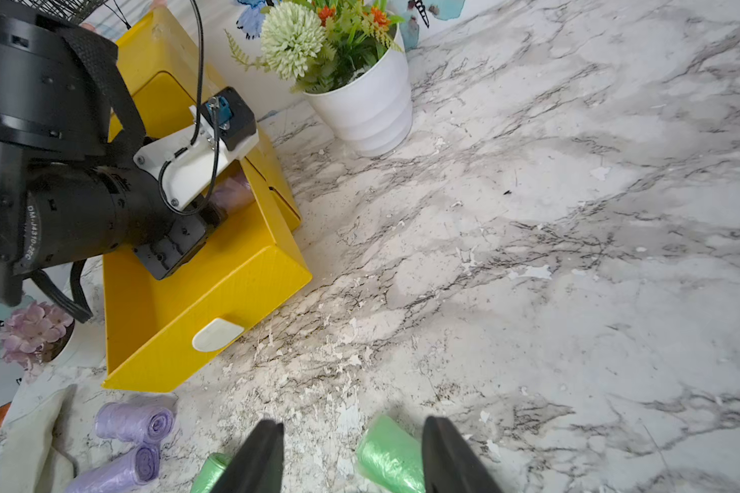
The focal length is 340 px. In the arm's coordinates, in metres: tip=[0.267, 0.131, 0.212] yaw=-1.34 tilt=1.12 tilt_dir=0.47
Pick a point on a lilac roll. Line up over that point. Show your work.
Lilac roll: pixel (130, 471)
Where the gripper would land: (467, 479)
Gap right in the picture ≈ -0.334 m
Gap up in the picture ≈ 0.007 m
Picture right, in the arm's axes = (cos(yaw), sin(yaw)) = (cos(-1.34), sin(-1.34)) = (0.229, -0.973)
Picture up, in the arm's axes = (-sin(yaw), cos(yaw)) = (0.973, 0.229)
Move = gap right × picture right + gap up × picture up = -0.334 × (0.229, -0.973) + 0.007 × (0.973, 0.229) = (-0.070, 0.327) m
Goal = tip + move = (0.267, 0.131) + (-0.070, 0.327) = (0.197, 0.458) m
Length of the move = √((-0.070)² + 0.327²) = 0.334 m
Already lined up (within 0.02 m)? 0.334 ≥ 0.02, so no
